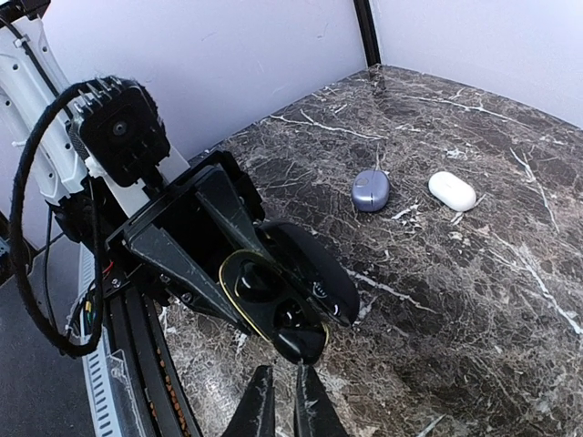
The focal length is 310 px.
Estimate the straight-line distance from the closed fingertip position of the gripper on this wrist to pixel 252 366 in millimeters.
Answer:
204

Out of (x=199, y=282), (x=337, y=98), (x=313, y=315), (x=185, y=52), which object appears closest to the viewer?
(x=313, y=315)

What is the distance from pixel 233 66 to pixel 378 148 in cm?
37.4

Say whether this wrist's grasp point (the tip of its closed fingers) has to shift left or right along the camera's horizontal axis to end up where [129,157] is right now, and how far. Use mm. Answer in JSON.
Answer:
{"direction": "left", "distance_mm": 75}

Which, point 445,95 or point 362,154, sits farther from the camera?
point 445,95

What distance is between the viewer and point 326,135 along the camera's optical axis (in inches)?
21.07

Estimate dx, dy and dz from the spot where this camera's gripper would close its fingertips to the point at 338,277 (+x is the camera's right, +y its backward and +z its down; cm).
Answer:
(2.0, -1.9, -3.1)

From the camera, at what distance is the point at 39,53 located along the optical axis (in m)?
0.194

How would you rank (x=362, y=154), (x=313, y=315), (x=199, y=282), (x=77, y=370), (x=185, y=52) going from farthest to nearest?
1. (x=185, y=52)
2. (x=362, y=154)
3. (x=77, y=370)
4. (x=199, y=282)
5. (x=313, y=315)

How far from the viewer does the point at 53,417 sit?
0.266 meters

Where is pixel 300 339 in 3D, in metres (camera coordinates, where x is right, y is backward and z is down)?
(0.006, -0.105, 0.042)

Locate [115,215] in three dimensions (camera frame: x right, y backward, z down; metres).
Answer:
(-0.156, -0.263, -0.004)

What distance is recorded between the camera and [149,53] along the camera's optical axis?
1.700 feet

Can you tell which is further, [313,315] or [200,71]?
[200,71]

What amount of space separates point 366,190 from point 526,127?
12.92 inches

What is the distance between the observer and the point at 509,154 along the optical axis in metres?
0.366

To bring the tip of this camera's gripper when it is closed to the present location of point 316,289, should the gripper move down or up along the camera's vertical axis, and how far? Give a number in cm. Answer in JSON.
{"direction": "up", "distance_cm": 2.6}

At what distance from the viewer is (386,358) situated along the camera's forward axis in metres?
0.244

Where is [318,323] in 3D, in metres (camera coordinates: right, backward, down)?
(0.014, -0.115, 0.040)

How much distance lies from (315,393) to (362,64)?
34.78 inches

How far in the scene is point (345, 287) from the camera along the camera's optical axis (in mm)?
112

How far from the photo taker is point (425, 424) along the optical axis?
0.191 m

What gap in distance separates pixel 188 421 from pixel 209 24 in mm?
670

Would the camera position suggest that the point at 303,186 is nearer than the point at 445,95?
Yes

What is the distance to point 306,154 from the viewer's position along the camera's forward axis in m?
0.506

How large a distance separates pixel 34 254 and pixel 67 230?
1.072ft

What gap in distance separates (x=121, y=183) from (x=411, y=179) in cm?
35.7
